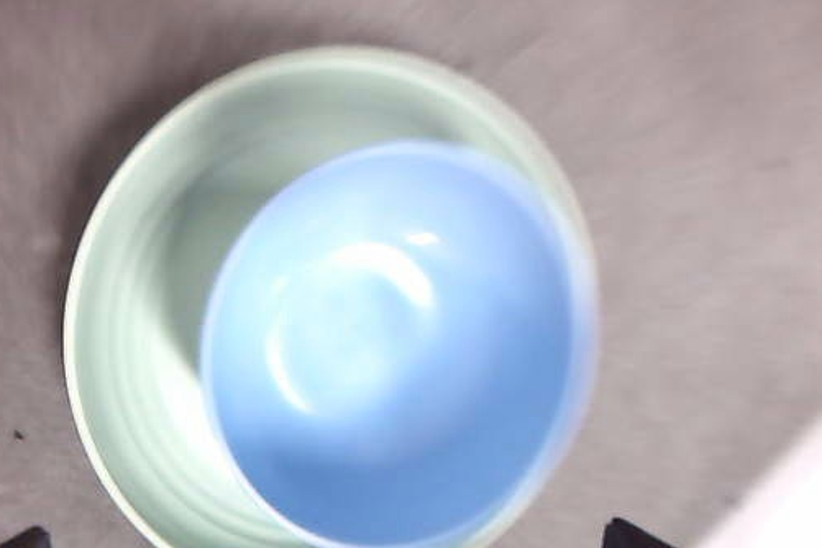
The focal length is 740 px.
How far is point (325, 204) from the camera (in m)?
0.257
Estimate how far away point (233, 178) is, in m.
0.276
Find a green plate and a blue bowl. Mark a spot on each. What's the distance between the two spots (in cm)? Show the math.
Green plate: at (291, 110), depth ≈ 26.8 cm
Blue bowl: at (401, 330), depth ≈ 29.6 cm
Gap across the image ≈ 8.9 cm
Depth gap = 29.6 − 26.8 = 2.8 cm
Distance = √(gap across the image² + depth gap²) = √(8.9² + 2.8²) = 9.3 cm
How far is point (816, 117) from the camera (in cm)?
34.8
